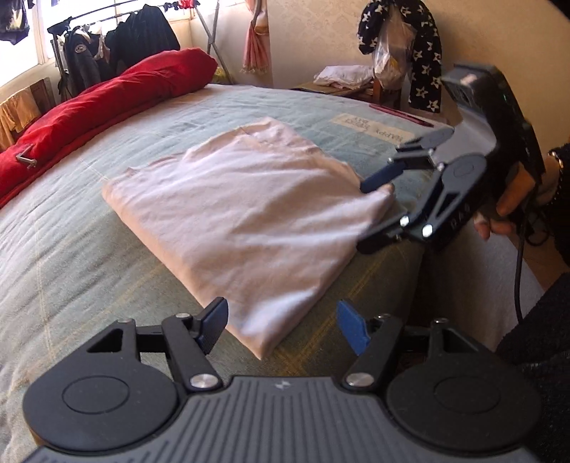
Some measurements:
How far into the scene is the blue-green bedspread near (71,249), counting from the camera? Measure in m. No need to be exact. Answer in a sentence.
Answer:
Measured from the camera, the blue-green bedspread near (71,249) is 0.26 meters away.
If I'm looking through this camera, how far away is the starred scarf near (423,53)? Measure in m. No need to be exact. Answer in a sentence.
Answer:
Seen from the camera, the starred scarf near (423,53) lies at a depth of 0.79 meters.
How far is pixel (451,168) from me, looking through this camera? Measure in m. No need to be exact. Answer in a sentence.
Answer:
From where the picture was taken, pixel (451,168) is about 0.18 meters away.
